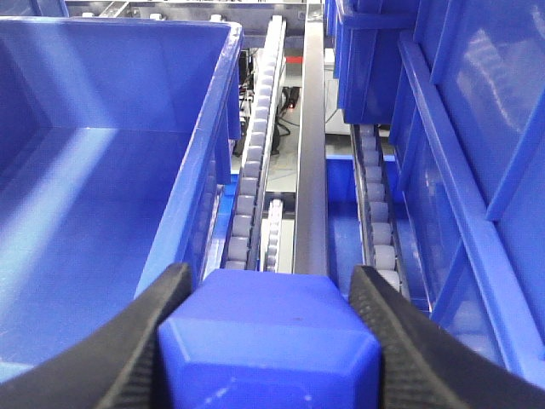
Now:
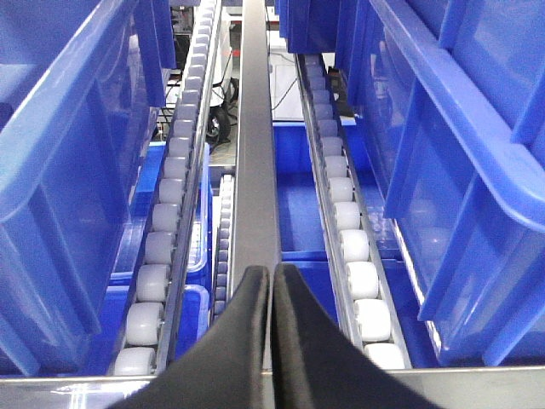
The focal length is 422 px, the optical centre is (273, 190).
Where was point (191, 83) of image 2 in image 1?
[253, 152]
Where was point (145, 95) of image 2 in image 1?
[216, 182]
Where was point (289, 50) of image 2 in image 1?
[345, 119]
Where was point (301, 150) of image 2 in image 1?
[349, 181]
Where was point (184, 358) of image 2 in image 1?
on the gripper
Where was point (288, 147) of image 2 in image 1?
[337, 178]
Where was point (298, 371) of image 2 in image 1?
on the gripper
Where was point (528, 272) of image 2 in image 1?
out of view
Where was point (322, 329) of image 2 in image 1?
on the gripper
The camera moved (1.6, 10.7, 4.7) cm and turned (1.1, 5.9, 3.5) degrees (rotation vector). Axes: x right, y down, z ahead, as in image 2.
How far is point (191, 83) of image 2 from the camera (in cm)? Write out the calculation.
Match in image 1: (253, 152)
Lens distortion: small
Corrected for the turn = (253, 152) rotated by (-1.1, -5.9, -3.5) degrees = (207, 162)
Disparity in y = 162 - 83 = 79 px
Pixels from centre = 162 - 190 = -28 px
Depth = (focal length × move down - pixels from centre × move ahead) / disparity = (422 × 10.7 - (-28) × 4.7) / 79 = (4515.4 - (-131.6)) / 79 = 4647 / 79 = 58.8 cm
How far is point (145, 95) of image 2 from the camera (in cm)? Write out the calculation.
Match in image 1: (216, 182)
Lens distortion: small
Corrected for the turn = (216, 182) rotated by (-1.1, -5.9, -3.5) degrees = (171, 195)
Disparity in y = 195 - 95 = 100 px
Pixels from centre = 195 - 190 = 5 px
Depth = (focal length × move down - pixels from centre × move ahead) / disparity = (422 × 10.7 - 5 × 4.7) / 100 = (4515.4 - 23.5) / 100 = 4491.9 / 100 = 44.9 cm
